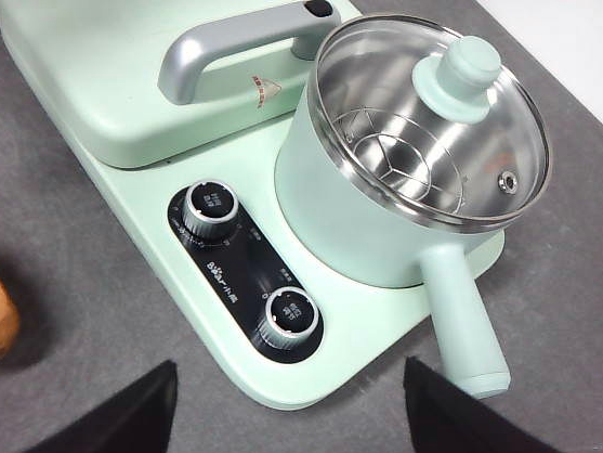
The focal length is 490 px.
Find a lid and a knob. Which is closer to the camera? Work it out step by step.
Lid: pixel (441, 141), depth ≈ 33.3 cm
Knob: pixel (210, 208), depth ≈ 30.1 cm
Compare the depths: 30.1 < 33.3
Closer: knob
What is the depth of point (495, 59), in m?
0.264
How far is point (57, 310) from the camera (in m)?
0.321
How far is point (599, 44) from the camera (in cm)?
58.5
